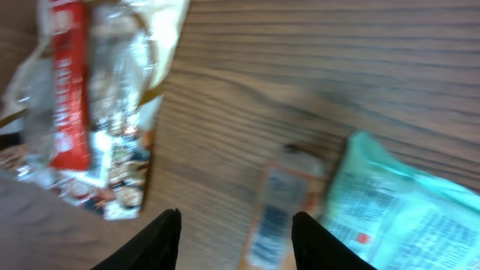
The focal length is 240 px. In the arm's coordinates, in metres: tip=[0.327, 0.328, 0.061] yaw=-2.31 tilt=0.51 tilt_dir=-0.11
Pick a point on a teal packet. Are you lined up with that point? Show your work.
Teal packet: at (402, 214)
Where the gripper would land: (270, 185)
Gap right in the image ≈ 0.068 m
Gap up in the image ≈ -0.003 m
Image right, in the arm's axes = (cos(yaw), sin(yaw)) = (cos(-2.31), sin(-2.31)) = (-0.674, -0.739)
Image up, in the arm's axes = (-sin(yaw), cos(yaw)) = (0.739, -0.674)
Move = gap right × image right + gap up × image up = 0.068 × (-0.674, -0.739) + (-0.003) × (0.739, -0.674) = (-0.048, -0.048) m
Target = tip + move = (0.327, 0.328) + (-0.048, -0.048) = (0.279, 0.280) m
Distance to move = √((-0.048)² + (-0.048)²) = 0.068 m
Lined up (within 0.02 m)? 0.068 ≥ 0.02, so no
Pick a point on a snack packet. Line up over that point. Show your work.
Snack packet: at (132, 30)
Where the gripper would land: (270, 185)
Gap right in the image ≈ -0.096 m
Gap up in the image ≈ 0.106 m
Image right, in the arm's axes = (cos(yaw), sin(yaw)) = (cos(-2.31), sin(-2.31)) = (-0.674, -0.739)
Image up, in the arm's axes = (-sin(yaw), cos(yaw)) = (0.739, -0.674)
Move = gap right × image right + gap up × image up = -0.096 × (-0.674, -0.739) + 0.106 × (0.739, -0.674) = (0.143, -0.001) m
Target = tip + move = (0.327, 0.328) + (0.143, -0.001) = (0.470, 0.327) m
Distance to move = √(0.143² + (-0.001)²) = 0.143 m
Lined up to begin with (within 0.02 m)? 0.143 ≥ 0.02, so no
